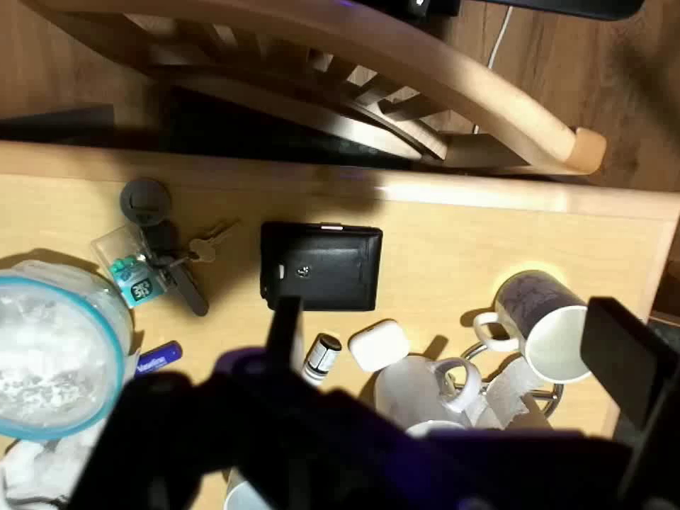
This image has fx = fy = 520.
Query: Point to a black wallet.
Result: (x=321, y=268)
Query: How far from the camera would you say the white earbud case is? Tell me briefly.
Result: About 54.0 cm from the camera.
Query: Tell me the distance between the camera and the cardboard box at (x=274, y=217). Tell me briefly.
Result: This photo doesn't show any cardboard box.
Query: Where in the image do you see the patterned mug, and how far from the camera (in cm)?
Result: (x=535, y=319), 47.2 cm
